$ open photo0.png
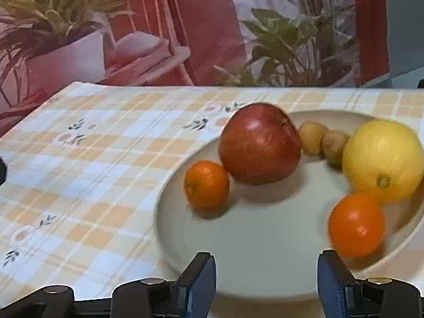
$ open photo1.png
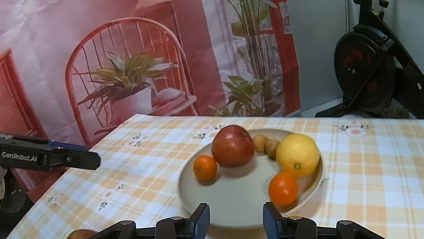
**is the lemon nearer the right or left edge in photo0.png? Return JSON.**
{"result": "right"}

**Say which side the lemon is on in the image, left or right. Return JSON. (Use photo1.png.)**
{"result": "right"}

